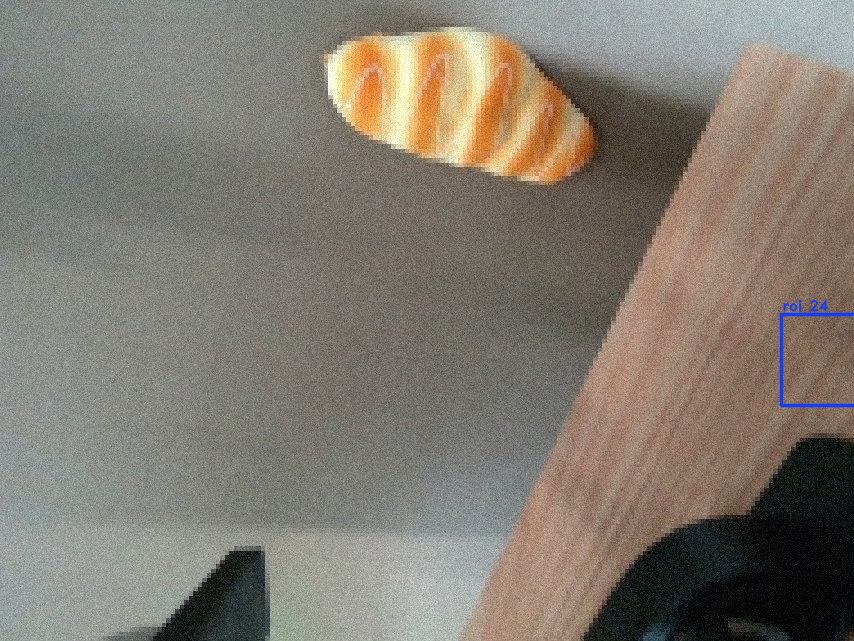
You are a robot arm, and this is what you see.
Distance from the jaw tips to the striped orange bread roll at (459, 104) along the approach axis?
~14.6 cm
